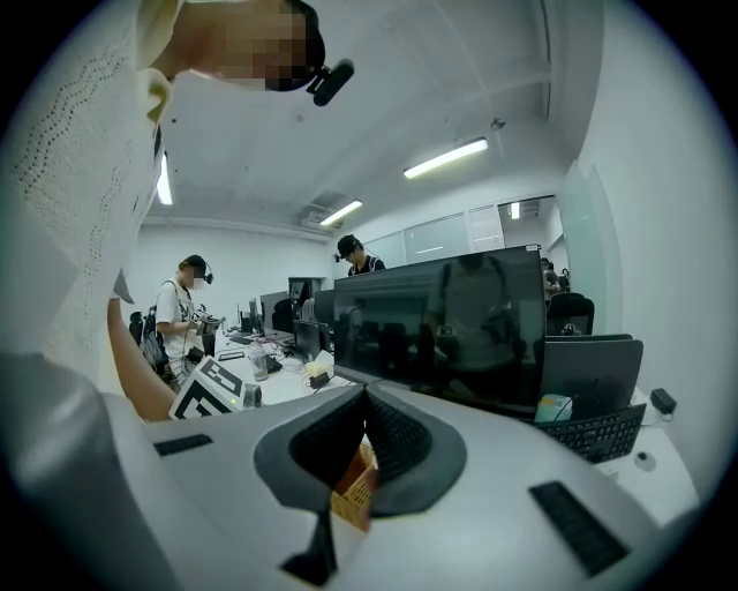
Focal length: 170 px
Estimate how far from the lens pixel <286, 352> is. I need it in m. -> around 1.180 m
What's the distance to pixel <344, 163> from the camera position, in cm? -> around 249.7 cm
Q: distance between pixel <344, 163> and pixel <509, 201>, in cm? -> around 266.1 cm
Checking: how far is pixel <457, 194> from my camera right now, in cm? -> around 240.2 cm
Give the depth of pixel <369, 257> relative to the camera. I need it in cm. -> around 151.4 cm
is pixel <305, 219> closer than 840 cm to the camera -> yes
